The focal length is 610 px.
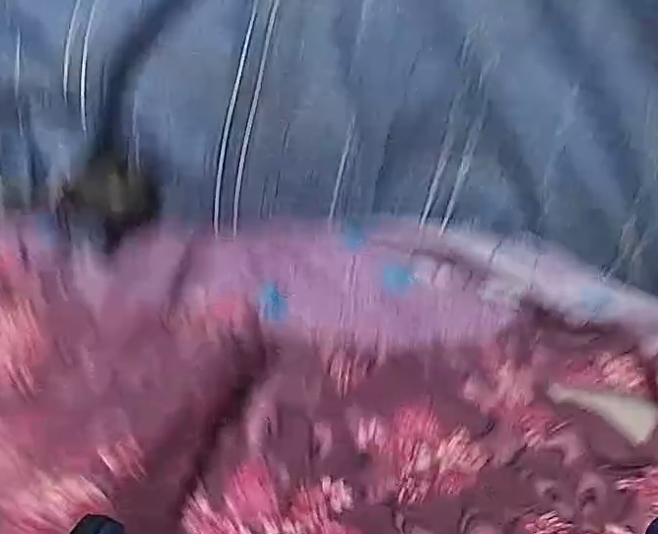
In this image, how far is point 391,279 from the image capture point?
15.30 inches

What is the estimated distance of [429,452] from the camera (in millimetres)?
292

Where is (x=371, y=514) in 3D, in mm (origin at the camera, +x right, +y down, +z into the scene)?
(18, 112, 259)

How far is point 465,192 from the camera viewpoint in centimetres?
37.9

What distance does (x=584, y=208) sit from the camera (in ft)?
1.200

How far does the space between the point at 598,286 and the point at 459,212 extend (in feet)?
0.345

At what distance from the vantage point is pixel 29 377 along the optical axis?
11.83 inches

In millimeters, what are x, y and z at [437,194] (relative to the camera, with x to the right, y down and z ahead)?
(69, -47, 383)

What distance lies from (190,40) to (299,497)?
11.79 inches

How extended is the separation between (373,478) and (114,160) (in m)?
0.286

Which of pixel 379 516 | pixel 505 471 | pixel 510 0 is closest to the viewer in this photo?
pixel 379 516

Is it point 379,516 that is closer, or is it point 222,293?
point 379,516

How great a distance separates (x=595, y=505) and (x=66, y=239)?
37.7cm

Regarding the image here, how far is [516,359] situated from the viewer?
0.351m

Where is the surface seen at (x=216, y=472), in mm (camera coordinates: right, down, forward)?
(-53, 93, 264)

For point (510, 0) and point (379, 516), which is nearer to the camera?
point (379, 516)

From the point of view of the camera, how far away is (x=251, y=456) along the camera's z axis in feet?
0.891

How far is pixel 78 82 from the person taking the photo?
1.261 feet

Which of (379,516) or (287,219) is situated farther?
(287,219)

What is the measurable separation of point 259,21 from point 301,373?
227 mm

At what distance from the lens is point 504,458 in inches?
11.70

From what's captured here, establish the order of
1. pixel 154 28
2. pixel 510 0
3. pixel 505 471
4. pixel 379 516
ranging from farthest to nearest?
pixel 154 28 → pixel 510 0 → pixel 505 471 → pixel 379 516

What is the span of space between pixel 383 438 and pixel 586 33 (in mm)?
271
